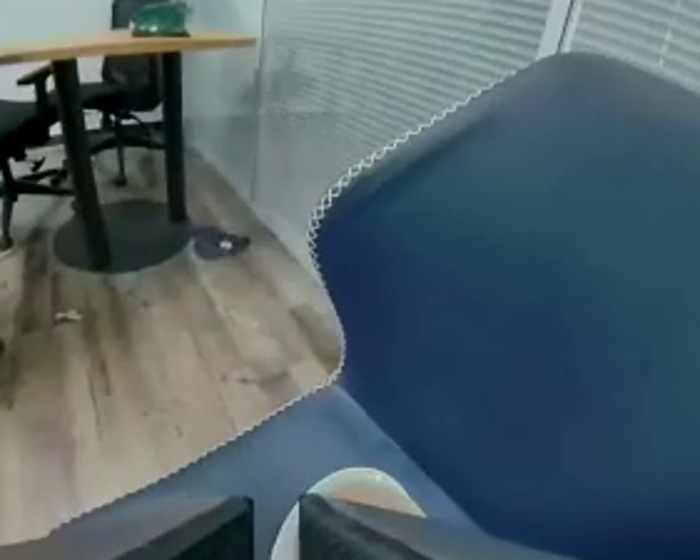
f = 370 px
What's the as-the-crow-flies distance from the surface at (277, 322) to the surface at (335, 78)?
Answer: They're about 78.6 centimetres apart.
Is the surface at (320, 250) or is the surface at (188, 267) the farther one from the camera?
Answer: The surface at (188, 267) is the farther one.
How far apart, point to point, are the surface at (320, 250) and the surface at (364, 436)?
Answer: They're about 22.3 centimetres apart.
